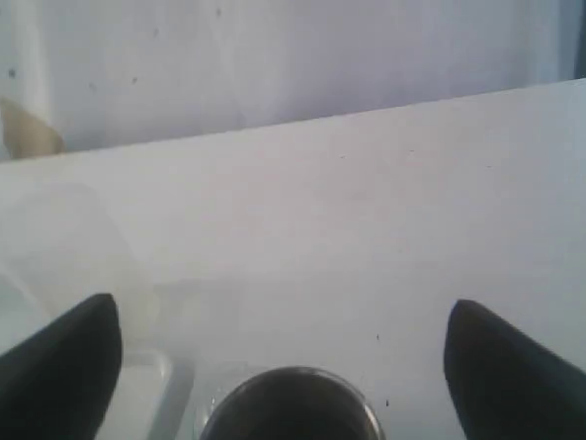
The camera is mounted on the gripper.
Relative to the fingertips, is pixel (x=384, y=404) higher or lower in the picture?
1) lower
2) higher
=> 1
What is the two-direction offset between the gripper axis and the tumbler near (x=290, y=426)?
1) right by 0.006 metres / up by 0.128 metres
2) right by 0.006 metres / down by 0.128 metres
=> 2
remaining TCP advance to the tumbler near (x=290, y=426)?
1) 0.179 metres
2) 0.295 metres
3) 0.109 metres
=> 3
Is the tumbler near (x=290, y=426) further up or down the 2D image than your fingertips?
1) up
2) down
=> 2
